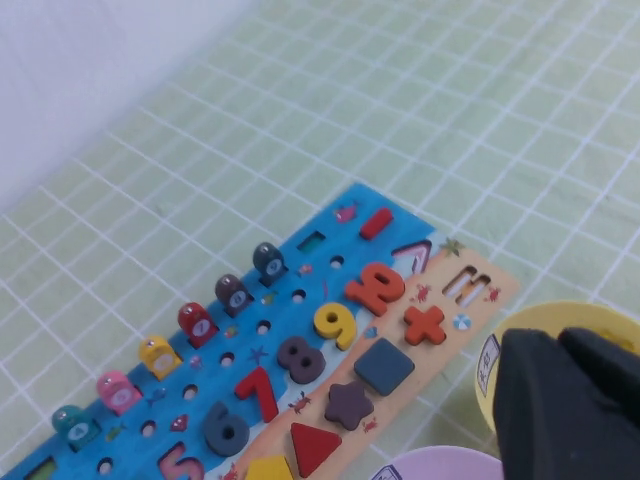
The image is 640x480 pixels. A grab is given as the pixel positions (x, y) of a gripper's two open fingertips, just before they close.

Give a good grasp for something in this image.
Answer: [[170, 326], [237, 332]]

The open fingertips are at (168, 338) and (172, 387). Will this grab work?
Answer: Yes

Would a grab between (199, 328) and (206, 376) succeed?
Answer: No

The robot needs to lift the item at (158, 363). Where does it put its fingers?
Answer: [[154, 384], [174, 345]]

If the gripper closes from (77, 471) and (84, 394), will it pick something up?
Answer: Yes

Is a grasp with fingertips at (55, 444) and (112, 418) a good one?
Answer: Yes

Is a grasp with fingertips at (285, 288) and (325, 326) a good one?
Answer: No

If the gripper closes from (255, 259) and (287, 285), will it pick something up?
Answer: Yes

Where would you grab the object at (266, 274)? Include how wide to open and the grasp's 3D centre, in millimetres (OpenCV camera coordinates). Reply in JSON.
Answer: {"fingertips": [[249, 275], [297, 265]], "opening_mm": 42, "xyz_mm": [-41, 20, 514]}

